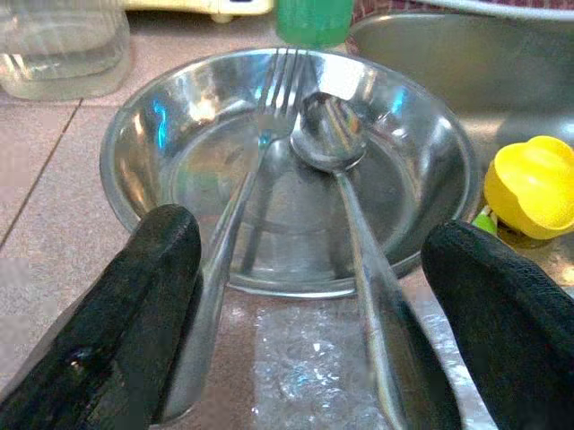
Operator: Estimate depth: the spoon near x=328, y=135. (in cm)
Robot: Estimated at 19.1 centimetres.
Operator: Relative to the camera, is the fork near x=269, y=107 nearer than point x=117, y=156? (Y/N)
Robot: N.
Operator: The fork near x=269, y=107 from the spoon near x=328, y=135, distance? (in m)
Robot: Straight line: 0.039 metres.
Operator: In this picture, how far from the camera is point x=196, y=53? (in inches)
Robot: Roughly 10.3 inches from the viewpoint.
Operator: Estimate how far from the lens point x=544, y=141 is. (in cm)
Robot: Close to 37.6 centimetres.
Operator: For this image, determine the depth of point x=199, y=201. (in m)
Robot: Maybe 0.169 metres.
